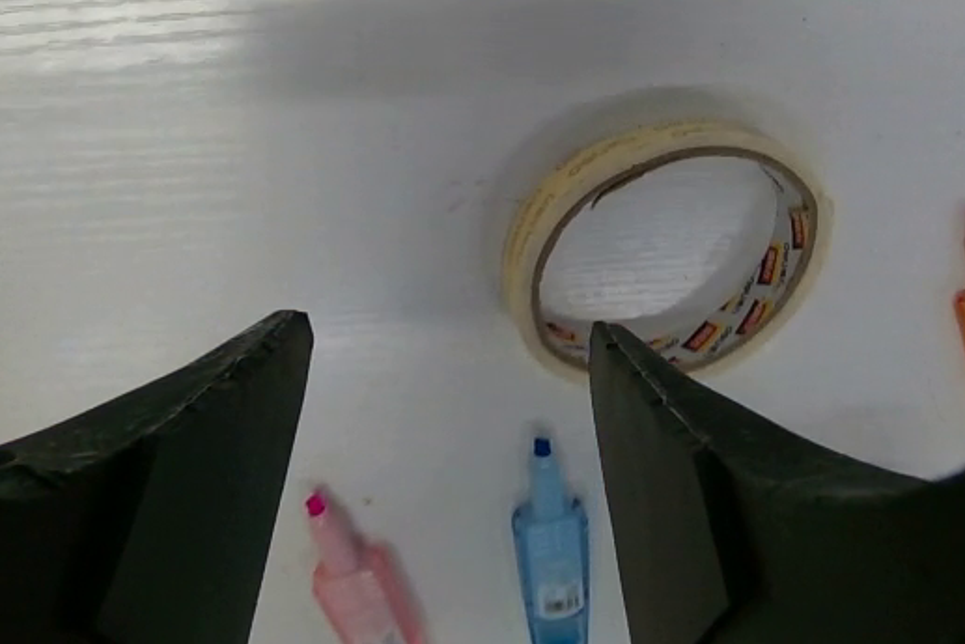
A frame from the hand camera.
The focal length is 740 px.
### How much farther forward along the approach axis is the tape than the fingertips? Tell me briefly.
It's 48 mm.

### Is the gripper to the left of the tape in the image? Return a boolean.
True

